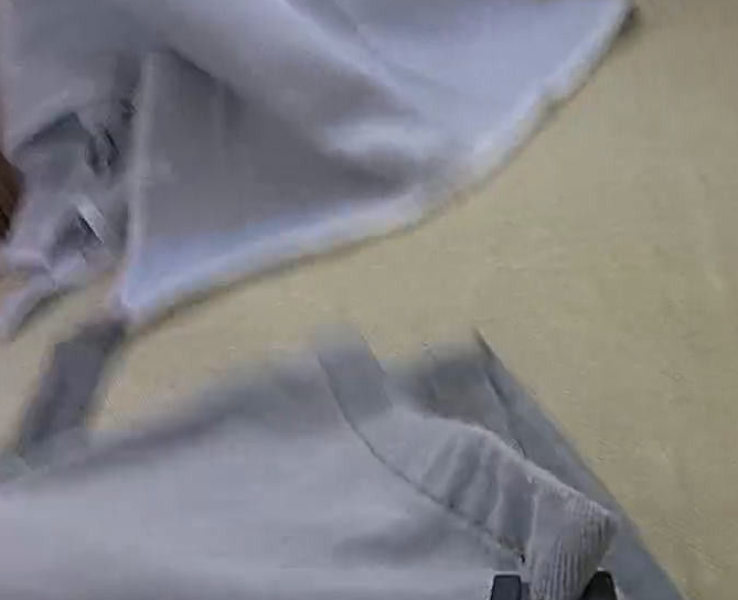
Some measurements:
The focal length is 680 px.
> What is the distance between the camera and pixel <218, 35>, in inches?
Close to 22.8 inches.
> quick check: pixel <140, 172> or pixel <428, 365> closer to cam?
pixel <428, 365>
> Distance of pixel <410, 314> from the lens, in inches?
15.6 inches or so.
